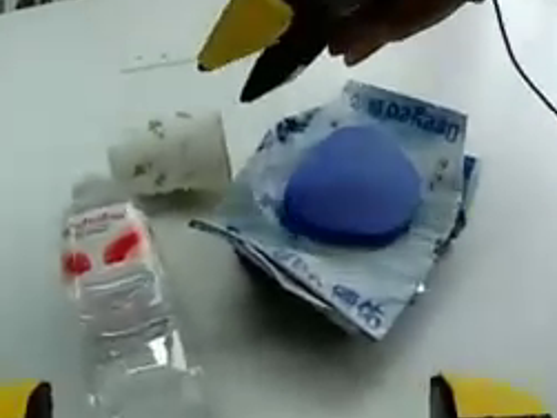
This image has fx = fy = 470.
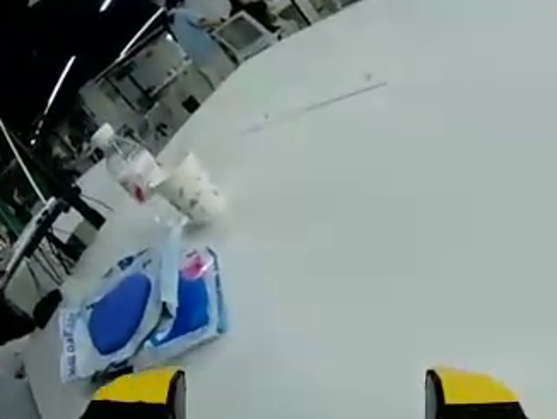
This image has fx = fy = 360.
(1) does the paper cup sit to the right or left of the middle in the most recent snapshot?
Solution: Left
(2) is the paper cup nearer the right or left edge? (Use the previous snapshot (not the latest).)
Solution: Left
